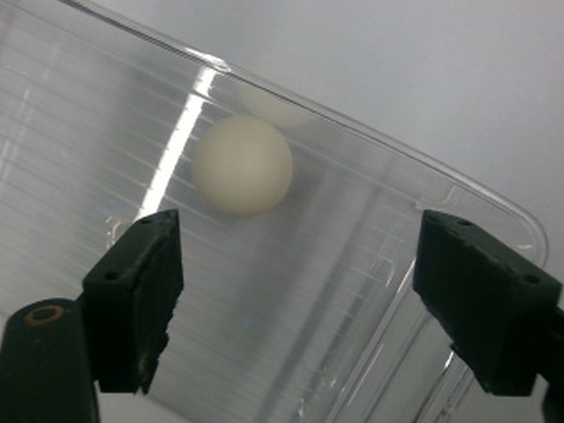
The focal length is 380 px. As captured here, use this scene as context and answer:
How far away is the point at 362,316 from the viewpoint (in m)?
0.182

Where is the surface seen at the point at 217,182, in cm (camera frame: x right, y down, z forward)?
(-2.7, -1.2, 16.1)

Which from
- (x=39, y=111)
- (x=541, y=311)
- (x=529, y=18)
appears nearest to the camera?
(x=541, y=311)

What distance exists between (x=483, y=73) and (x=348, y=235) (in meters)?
0.092

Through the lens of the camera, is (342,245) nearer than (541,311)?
No

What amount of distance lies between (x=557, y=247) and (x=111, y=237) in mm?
208

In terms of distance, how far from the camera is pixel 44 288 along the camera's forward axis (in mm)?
196

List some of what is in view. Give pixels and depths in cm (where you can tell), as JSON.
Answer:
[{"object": "white ball", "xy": [242, 164], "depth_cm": 15.9}, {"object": "clear plastic box", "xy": [25, 159]}]

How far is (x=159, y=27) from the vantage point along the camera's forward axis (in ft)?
0.587

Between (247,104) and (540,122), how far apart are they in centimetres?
12.8

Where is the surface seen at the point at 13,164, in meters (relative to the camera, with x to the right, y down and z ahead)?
(-0.139, -0.024, 0.190)

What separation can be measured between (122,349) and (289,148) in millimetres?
127

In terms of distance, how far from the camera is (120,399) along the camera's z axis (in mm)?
198

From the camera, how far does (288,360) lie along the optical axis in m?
0.187

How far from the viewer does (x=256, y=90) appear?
7.00 inches

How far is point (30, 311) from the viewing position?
0.067m

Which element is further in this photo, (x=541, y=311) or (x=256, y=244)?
(x=256, y=244)

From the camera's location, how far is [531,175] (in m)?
0.171
